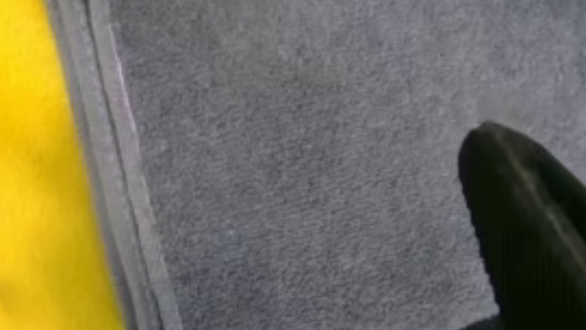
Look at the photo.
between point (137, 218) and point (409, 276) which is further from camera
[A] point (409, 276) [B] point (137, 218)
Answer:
[A] point (409, 276)
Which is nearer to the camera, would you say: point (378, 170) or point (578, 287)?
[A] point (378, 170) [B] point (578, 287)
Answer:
[B] point (578, 287)
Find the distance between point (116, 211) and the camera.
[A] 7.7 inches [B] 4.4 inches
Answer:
[A] 7.7 inches
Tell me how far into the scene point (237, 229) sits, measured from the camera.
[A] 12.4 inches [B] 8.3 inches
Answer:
[B] 8.3 inches
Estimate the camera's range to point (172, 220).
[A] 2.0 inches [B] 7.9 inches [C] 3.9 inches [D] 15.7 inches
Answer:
[B] 7.9 inches
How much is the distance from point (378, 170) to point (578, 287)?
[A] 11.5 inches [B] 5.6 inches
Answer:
[B] 5.6 inches
